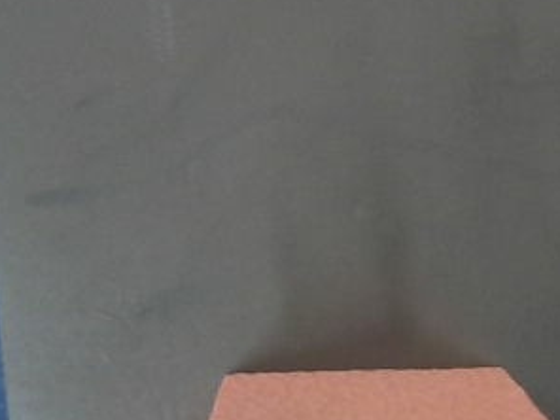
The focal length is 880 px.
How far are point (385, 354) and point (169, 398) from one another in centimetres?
4.7

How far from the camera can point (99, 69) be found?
18.6 cm

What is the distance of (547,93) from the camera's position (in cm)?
18.3

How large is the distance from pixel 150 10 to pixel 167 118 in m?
0.022

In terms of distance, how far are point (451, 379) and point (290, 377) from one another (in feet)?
0.111

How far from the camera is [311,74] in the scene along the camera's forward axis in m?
0.184

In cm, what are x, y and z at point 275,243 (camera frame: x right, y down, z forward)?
(-0.1, 0.7, 18.6)

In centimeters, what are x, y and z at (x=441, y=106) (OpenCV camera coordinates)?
(3.4, -2.2, 18.4)

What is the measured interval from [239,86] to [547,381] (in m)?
0.091

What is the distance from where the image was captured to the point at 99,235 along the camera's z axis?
188mm

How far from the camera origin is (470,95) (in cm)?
18.3

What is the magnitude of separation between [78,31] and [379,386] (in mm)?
94

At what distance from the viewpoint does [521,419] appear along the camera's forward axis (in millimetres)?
148

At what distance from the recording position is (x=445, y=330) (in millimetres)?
186

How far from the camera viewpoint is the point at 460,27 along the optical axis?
183mm

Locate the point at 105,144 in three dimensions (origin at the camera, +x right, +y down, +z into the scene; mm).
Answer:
(-36, -13, 187)

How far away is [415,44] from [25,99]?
81 millimetres

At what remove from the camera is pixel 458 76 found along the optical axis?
0.183 m
